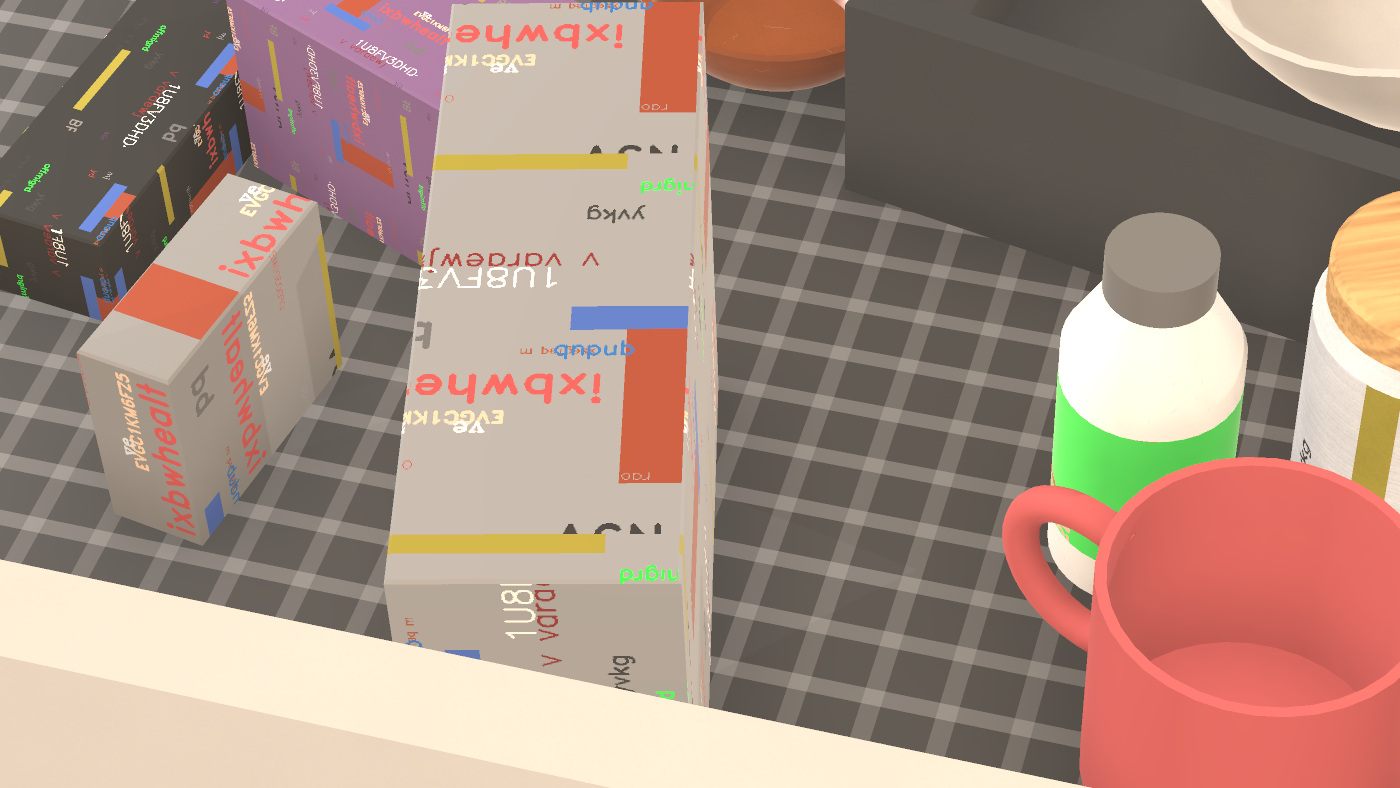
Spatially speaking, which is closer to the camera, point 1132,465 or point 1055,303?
point 1132,465

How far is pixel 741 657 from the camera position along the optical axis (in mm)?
928

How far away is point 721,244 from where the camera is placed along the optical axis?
104.2 centimetres

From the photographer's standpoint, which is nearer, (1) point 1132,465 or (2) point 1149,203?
(1) point 1132,465

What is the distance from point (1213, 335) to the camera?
34.61 inches

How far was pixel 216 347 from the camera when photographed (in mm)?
933

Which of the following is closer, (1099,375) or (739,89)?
(1099,375)

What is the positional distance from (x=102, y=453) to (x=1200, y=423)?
1.013 ft

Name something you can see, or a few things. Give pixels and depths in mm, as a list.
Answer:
- mug (1229, 625): 916 mm
- box (212, 358): 932 mm

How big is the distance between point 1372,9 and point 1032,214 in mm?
147

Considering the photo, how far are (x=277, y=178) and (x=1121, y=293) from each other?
31.7 centimetres

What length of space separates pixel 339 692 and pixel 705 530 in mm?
338

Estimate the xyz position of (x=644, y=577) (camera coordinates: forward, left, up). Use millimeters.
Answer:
(755, 12, -41)

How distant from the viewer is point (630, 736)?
555mm

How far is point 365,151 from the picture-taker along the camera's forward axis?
1.021 meters

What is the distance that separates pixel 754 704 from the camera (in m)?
0.917

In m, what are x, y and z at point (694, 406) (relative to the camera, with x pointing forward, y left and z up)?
(0.828, 0.001, -0.003)

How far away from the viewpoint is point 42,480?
0.982 meters
